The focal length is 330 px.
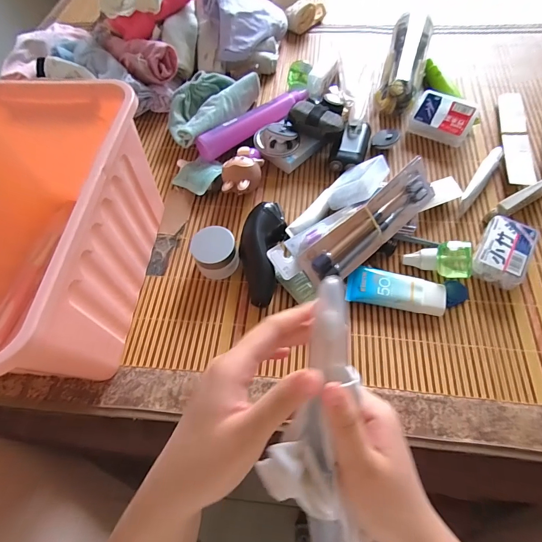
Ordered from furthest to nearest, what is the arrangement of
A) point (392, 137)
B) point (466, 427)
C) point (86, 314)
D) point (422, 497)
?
point (392, 137)
point (466, 427)
point (86, 314)
point (422, 497)

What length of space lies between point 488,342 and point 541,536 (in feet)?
0.686

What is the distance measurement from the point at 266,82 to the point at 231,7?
0.391 ft

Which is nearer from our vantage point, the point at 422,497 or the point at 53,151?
the point at 422,497

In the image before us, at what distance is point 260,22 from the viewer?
57.2 cm

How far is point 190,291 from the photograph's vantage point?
0.426 m

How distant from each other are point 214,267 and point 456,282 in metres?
0.301

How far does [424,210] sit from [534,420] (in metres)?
0.270

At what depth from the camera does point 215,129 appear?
49.3 centimetres

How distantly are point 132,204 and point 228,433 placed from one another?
0.932 ft

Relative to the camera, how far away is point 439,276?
425 millimetres

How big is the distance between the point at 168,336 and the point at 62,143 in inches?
11.83

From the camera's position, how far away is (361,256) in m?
0.414

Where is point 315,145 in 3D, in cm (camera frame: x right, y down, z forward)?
(6.7, -18.9, 50.1)

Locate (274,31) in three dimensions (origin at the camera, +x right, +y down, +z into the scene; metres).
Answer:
(0.007, -0.431, 0.600)

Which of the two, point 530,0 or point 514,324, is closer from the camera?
point 514,324

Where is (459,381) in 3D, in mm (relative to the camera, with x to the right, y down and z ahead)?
(207, 121, 366)

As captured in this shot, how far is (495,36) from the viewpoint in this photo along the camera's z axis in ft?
2.028

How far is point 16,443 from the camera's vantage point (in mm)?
378

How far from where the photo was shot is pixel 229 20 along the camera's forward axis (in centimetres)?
53.5

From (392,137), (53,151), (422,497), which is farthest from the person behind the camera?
(392,137)

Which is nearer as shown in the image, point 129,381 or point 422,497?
point 422,497

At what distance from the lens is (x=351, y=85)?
0.532 meters
